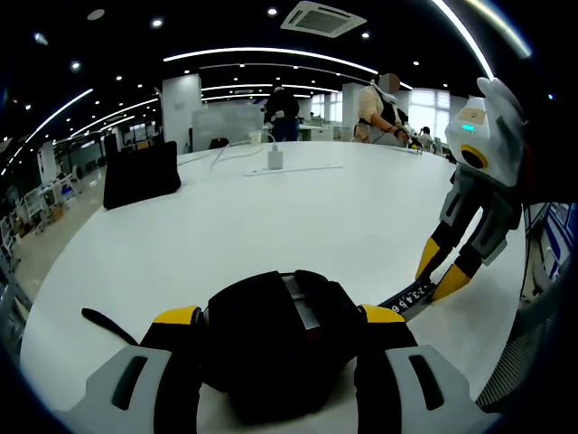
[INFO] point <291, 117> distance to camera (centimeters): 262.4
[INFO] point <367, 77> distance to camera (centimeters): 419.1
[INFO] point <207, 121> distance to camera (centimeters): 102.2
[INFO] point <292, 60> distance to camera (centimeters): 367.7
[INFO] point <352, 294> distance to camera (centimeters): 16.8
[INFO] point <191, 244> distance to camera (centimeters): 23.7
